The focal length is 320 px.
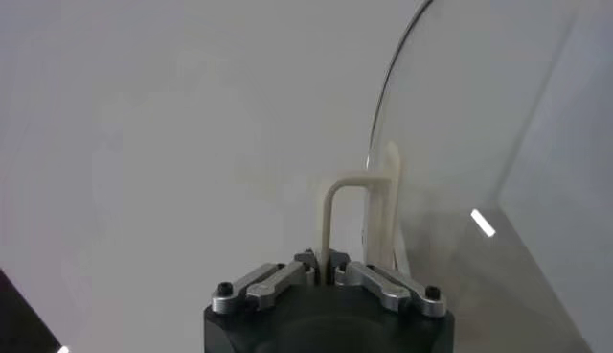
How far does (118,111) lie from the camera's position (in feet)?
1.975

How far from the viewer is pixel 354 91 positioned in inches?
21.70

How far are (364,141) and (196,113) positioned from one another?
323 millimetres

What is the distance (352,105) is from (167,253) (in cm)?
51.4

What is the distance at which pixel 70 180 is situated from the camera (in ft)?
2.192

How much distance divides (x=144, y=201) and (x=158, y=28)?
1.169ft

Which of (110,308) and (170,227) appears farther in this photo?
(110,308)

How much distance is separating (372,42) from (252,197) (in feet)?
1.280

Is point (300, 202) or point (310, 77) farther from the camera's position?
point (300, 202)

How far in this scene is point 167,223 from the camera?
2.265 feet

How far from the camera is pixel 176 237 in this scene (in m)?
0.696

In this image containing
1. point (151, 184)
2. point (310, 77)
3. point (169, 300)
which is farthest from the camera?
point (169, 300)

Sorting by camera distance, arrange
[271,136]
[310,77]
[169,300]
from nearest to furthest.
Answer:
[310,77] → [271,136] → [169,300]

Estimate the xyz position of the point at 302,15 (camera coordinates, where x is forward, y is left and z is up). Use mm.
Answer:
(487, 9, 251)

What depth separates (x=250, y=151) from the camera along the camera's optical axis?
0.636 metres

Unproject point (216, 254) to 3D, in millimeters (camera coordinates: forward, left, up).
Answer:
(707, 205, -172)

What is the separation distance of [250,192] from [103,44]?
37.8 centimetres

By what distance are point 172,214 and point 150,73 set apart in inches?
11.63

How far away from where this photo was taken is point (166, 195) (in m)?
0.673

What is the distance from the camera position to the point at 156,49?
533mm

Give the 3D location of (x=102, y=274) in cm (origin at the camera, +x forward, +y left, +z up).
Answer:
(72.7, 47.8, -22.5)

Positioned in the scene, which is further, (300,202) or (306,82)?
(300,202)

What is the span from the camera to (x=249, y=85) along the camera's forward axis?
0.559m
